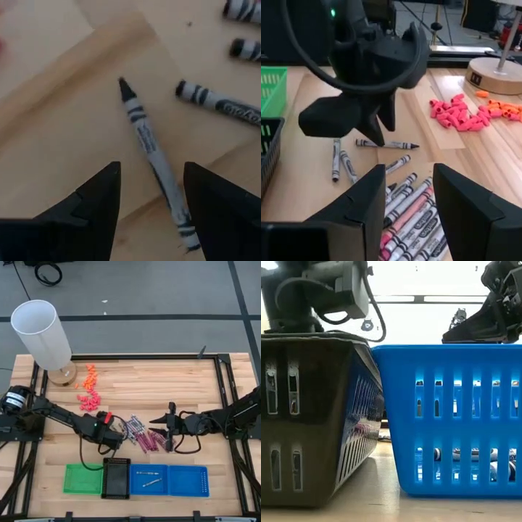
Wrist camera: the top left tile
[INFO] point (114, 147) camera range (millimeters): 120
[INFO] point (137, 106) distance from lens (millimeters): 117
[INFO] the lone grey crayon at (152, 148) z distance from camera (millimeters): 116
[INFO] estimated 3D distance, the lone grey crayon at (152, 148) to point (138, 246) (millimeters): 50
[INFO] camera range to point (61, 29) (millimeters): 124
